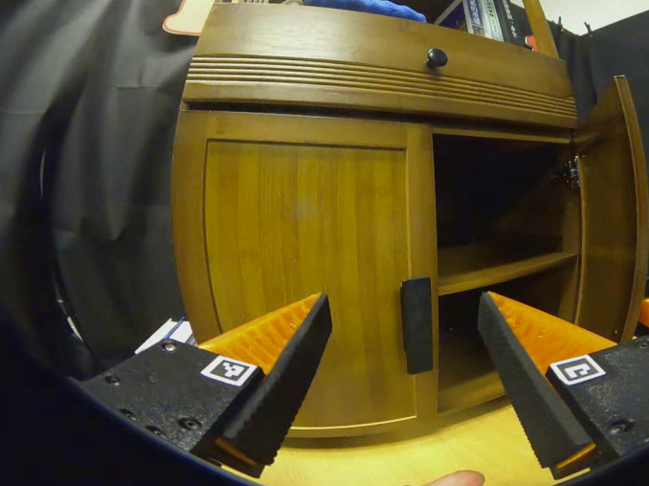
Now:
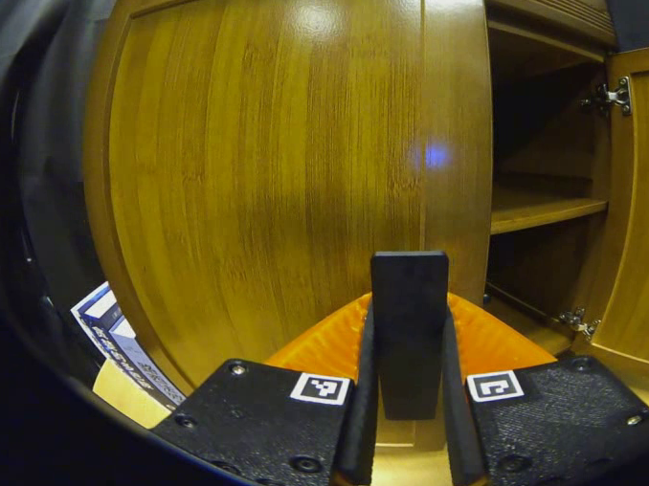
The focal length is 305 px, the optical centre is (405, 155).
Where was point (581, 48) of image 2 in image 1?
[546, 136]
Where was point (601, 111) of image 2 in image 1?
[567, 183]
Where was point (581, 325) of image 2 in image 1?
hidden
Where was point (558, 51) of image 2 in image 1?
[527, 141]
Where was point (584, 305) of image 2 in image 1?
hidden
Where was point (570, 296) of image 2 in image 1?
hidden
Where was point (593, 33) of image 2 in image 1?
[555, 122]
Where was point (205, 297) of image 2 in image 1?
hidden
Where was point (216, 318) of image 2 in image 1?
hidden
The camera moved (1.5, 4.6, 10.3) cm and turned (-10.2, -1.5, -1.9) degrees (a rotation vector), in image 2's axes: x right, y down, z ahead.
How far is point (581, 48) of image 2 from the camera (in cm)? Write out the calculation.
Match in image 1: (546, 136)
Lens distortion: too large to triangulate
Depth by eye ≈ 30.3 cm
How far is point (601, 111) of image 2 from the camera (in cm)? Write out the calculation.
Match in image 1: (567, 183)
Lens distortion: too large to triangulate
Depth by eye ≈ 34.0 cm
